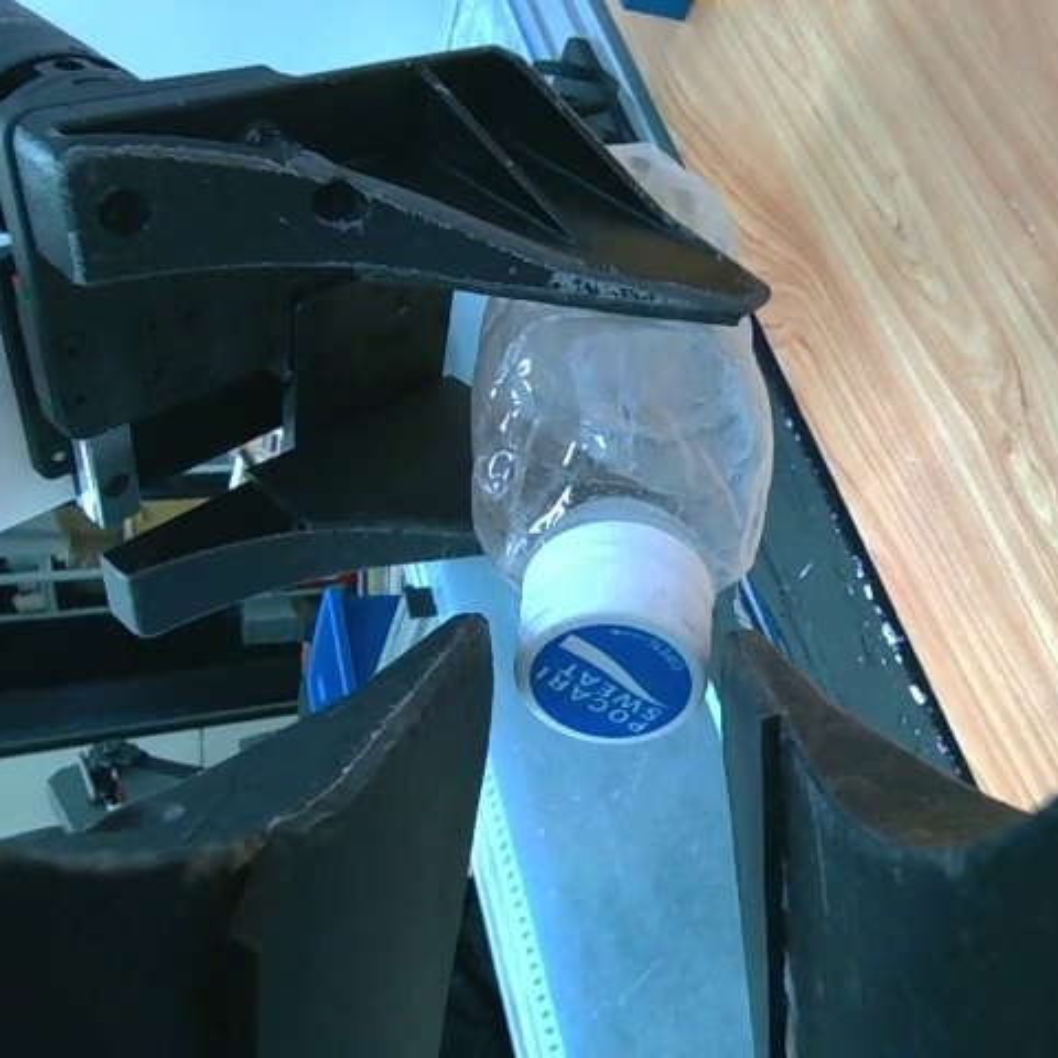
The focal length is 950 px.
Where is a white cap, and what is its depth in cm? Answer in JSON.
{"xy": [613, 585], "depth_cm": 13.8}
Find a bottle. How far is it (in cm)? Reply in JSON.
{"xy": [620, 402], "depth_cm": 16.8}
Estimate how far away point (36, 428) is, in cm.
17.5
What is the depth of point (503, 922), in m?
0.76
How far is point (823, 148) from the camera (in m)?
0.35
